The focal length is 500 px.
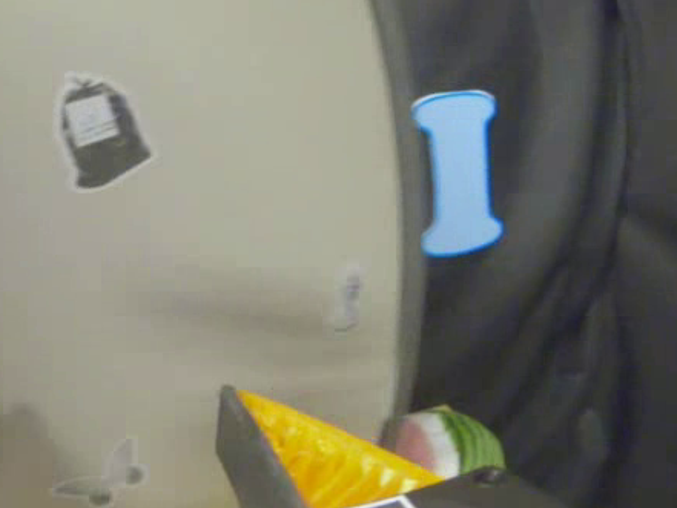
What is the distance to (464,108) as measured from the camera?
0.866m

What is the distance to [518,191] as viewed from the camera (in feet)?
3.012

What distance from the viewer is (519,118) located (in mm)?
881

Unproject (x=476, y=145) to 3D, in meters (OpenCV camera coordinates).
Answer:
(0.266, -0.209, 0.886)

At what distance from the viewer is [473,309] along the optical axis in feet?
3.177

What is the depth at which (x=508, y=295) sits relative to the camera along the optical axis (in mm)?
970

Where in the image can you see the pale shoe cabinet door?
(71, 166)

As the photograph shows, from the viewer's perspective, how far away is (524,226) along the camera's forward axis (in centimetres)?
93.7

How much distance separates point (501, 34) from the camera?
0.836 m

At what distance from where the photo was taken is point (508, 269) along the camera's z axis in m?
0.956

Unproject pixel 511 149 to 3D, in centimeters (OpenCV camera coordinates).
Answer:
(34.2, -20.0, 89.5)
